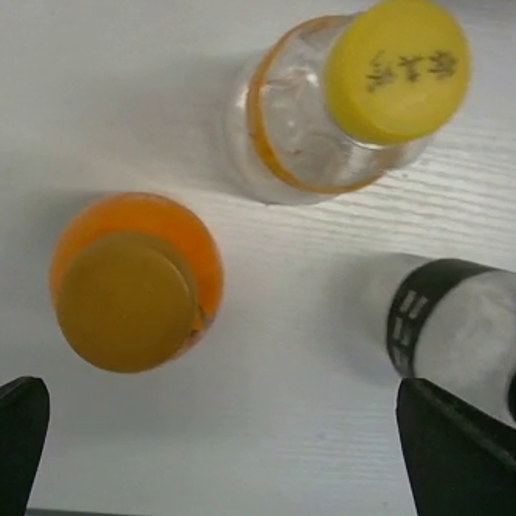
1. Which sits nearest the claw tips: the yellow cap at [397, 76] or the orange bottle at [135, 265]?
the orange bottle
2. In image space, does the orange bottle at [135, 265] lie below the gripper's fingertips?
no
